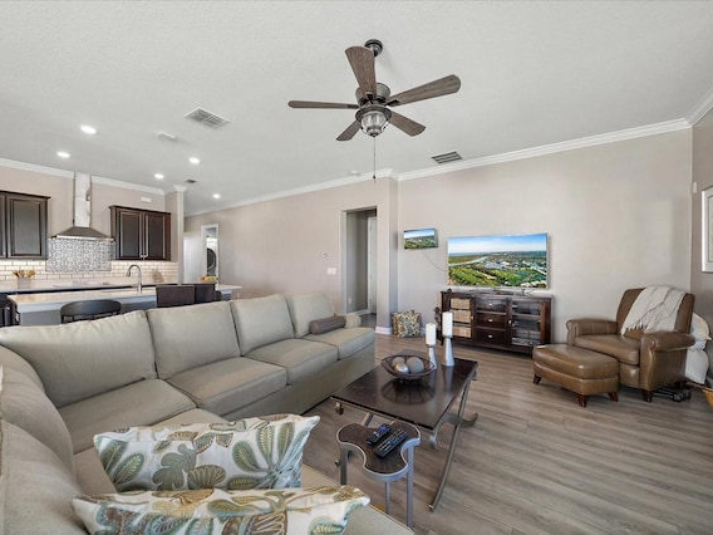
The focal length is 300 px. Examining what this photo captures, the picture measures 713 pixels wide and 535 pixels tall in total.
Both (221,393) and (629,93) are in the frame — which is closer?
(221,393)

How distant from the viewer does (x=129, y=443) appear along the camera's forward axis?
70 cm

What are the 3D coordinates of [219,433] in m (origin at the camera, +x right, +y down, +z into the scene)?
(-0.34, 0.41, 0.74)

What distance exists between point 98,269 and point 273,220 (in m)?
3.23

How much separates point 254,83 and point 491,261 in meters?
3.58

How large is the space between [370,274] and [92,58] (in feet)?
19.2

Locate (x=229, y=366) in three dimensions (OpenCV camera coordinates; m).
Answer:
(-0.91, 0.71, 2.16)

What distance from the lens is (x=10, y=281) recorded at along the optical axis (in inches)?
184

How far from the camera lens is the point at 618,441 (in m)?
1.97

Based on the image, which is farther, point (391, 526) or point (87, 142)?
point (87, 142)

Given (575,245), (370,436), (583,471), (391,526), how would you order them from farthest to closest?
(575,245), (583,471), (370,436), (391,526)

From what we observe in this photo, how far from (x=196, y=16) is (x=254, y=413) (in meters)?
2.57

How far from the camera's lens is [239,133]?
11.8 ft

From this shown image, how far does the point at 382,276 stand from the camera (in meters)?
5.11

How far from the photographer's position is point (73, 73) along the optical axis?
8.12ft

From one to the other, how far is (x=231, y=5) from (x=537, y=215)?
13.1ft

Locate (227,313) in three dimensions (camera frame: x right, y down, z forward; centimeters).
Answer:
(-106, 38, 250)

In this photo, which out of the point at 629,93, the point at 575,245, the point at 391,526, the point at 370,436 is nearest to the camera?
the point at 391,526

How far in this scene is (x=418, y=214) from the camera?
5.00 metres

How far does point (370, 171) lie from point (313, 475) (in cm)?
464

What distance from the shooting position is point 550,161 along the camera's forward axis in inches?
154

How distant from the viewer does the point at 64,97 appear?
2826 mm

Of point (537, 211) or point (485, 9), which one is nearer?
point (485, 9)
